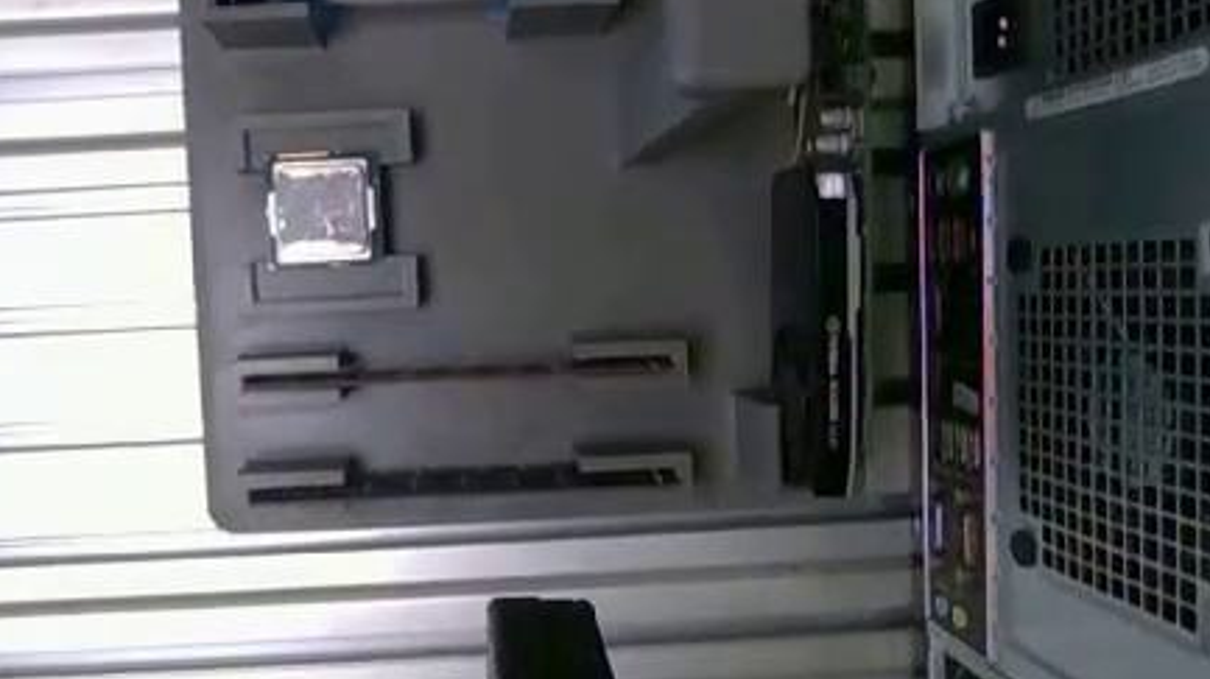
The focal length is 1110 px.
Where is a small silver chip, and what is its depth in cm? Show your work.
Position in the image: (322, 196)
Endpoints: (324, 157), (324, 264)
Size in the image = 264 − 157 = 107 px
Actual size ≈ 3.4 cm
Distance from the camera = focal length × actual size / size in the image = 1110 × 3.4 / 107 = 35.3 cm
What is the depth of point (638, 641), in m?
0.377
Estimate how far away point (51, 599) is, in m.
0.374
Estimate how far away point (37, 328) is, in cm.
37.0
